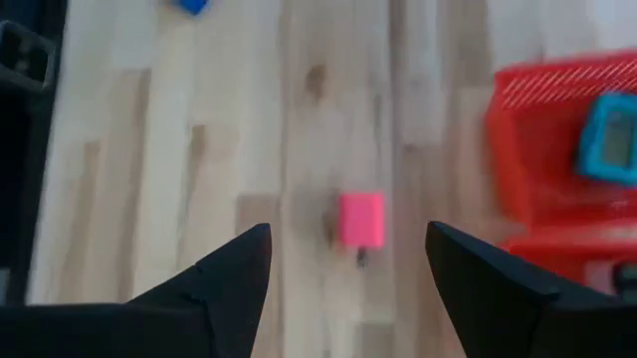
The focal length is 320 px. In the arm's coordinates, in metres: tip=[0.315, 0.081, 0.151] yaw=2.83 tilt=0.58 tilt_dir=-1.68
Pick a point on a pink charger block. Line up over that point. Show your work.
Pink charger block: pixel (361, 205)
Where the gripper would land: (363, 241)
Error right in the image ≈ 0.000 m
Error up in the image ≈ 0.026 m
Image right, in the arm's axes = (cos(yaw), sin(yaw)) = (cos(2.83), sin(2.83)) = (-0.952, 0.307)
Image up, in the arm's axes = (-sin(yaw), cos(yaw)) = (-0.307, -0.952)
Move = error right × image right + error up × image up = 0.000 × (-0.952, 0.307) + 0.026 × (-0.307, -0.952) = (-0.008, -0.025) m
Goal = tip + move = (0.315, 0.081) + (-0.008, -0.025) = (0.307, 0.056) m
Length of the move = √((-0.008)² + (-0.025)²) = 0.026 m
Lined up already (within 0.02 m)? 0.026 ≥ 0.02, so no
